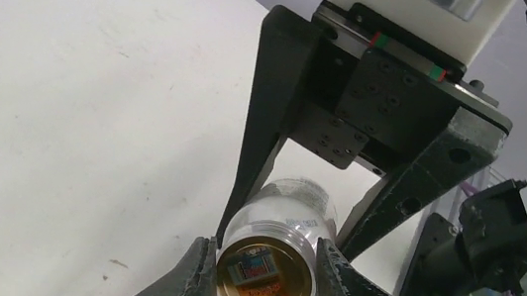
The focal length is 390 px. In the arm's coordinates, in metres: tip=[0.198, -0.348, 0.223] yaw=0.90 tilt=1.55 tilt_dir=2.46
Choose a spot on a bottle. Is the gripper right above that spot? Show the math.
Bottle: pixel (265, 265)
Where the gripper would land: (272, 246)
Gap right in the picture ≈ -0.003 m
Gap up in the picture ≈ -0.010 m
Picture right, in the arm's axes = (cos(yaw), sin(yaw)) = (cos(0.90), sin(0.90)) = (0.622, 0.783)
Picture up, in the arm's axes = (-sin(yaw), cos(yaw)) = (-0.783, 0.622)
Move = gap right · picture right + gap up · picture up = -0.003 · (0.622, 0.783) + (-0.010) · (-0.783, 0.622) = (0.006, -0.009) m
New position = tip + move = (0.198, -0.348) + (0.006, -0.009) = (0.204, -0.357) m
Distance to move = √(0.006² + (-0.009)²) = 0.011 m
Lined up (within 0.02 m)? 0.011 < 0.02, so yes
